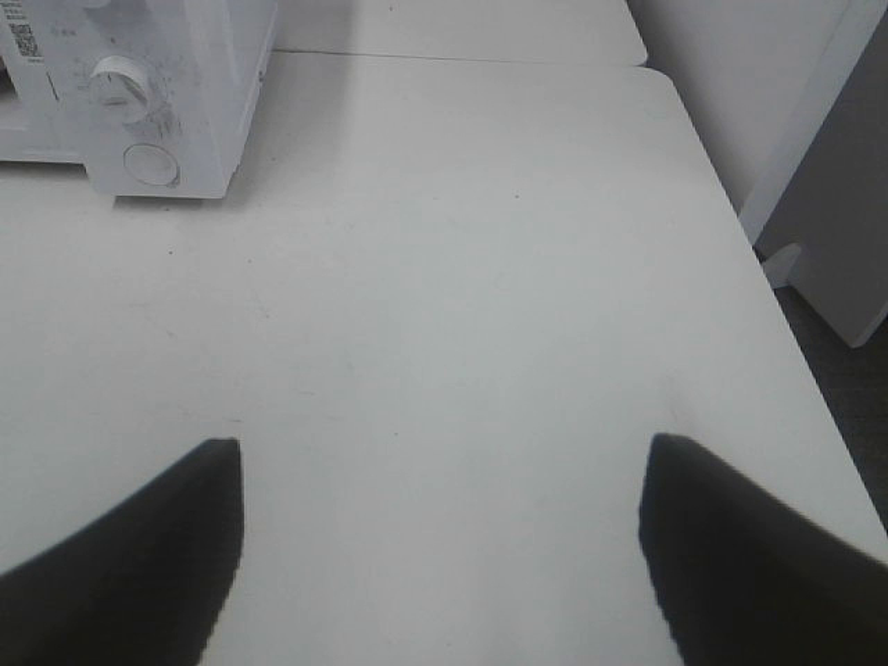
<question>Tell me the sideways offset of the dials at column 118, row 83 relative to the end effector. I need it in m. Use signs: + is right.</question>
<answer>-0.191</answer>
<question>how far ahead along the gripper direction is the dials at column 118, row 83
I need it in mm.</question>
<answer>350</answer>
